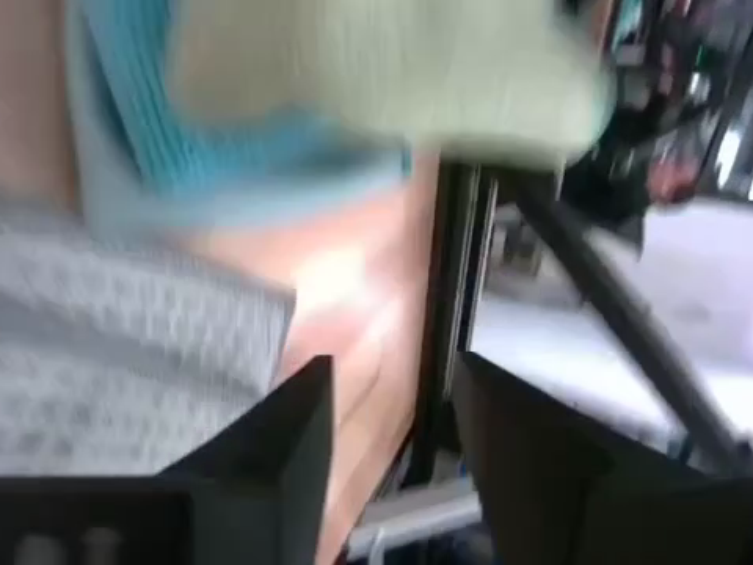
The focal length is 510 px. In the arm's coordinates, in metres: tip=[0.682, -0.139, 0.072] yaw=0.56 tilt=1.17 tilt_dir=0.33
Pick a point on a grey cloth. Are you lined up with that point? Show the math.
Grey cloth: at (43, 361)
Where the gripper would land if it went straight down: (185, 317)
Offset right in the picture ≈ -0.035 m
Offset up in the picture ≈ 0.011 m, after correcting for the viewing angle (in raw pixels, the point is below the landing spot)
Picture right, in the arm's axes = (cos(yaw), sin(yaw)) = (cos(0.56), sin(0.56)) = (0.847, 0.531)
Picture up, in the arm's axes = (-sin(yaw), cos(yaw)) = (-0.531, 0.847)
Move = offset right × picture right + offset up × picture up = -0.035 × (0.847, 0.531) + 0.011 × (-0.531, 0.847) = (-0.035, -0.009) m
Goal = tip + move = (0.682, -0.139) + (-0.035, -0.009) = (0.647, -0.148) m
Length of the move = √((-0.035)² + (-0.009)²) = 0.036 m
Lined up (within 0.02 m)? 0.036 ≥ 0.02, so no
